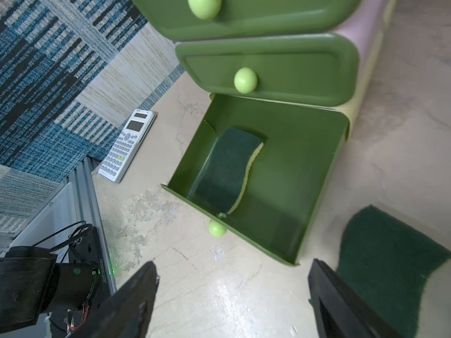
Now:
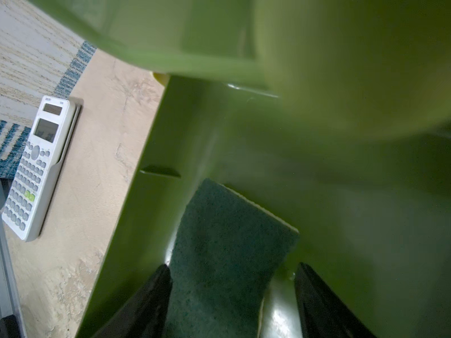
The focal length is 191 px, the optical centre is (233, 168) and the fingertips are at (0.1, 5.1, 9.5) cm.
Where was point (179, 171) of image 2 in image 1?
[215, 128]
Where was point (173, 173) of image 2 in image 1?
[214, 128]
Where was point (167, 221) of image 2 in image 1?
[207, 148]
